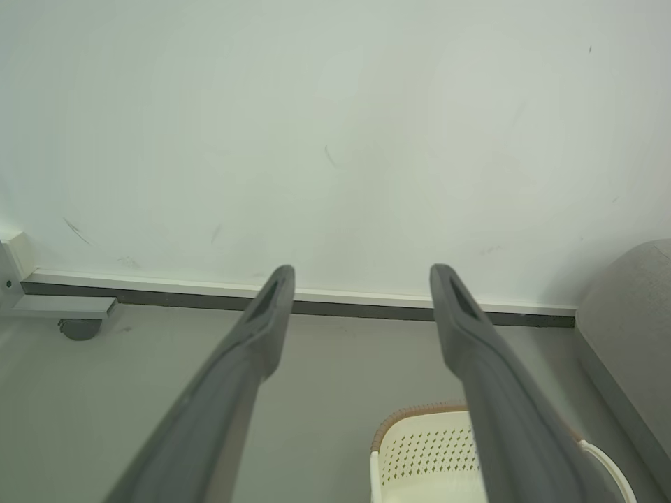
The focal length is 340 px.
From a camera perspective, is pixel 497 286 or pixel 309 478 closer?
pixel 309 478

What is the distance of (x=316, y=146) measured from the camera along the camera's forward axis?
57.2 centimetres

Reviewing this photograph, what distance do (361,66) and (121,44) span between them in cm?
34.8

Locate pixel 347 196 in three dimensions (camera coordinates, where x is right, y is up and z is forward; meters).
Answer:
(0.021, 0.099, 0.619)

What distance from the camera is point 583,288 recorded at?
75.2 cm

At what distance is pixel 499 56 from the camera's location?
499 millimetres

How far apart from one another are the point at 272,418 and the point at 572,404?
0.562 meters

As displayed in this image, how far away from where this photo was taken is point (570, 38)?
0.484m

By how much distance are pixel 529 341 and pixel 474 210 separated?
36.1 cm

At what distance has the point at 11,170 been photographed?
58.0cm

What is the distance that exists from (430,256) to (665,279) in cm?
38.5

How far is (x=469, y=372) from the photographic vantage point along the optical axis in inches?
3.19

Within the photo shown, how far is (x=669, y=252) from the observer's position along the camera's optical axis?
52.2 centimetres

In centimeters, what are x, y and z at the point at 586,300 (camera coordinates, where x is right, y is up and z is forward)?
(49.5, -9.7, 63.9)

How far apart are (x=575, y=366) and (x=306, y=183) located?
0.686 metres

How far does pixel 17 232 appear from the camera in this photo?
0.635 meters

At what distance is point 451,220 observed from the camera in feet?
2.135

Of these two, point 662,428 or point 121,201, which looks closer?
point 662,428

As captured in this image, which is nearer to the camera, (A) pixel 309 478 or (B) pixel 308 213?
(A) pixel 309 478

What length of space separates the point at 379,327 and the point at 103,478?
0.519 m

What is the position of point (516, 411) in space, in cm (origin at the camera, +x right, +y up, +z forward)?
(3.6, -3.2, 6.6)
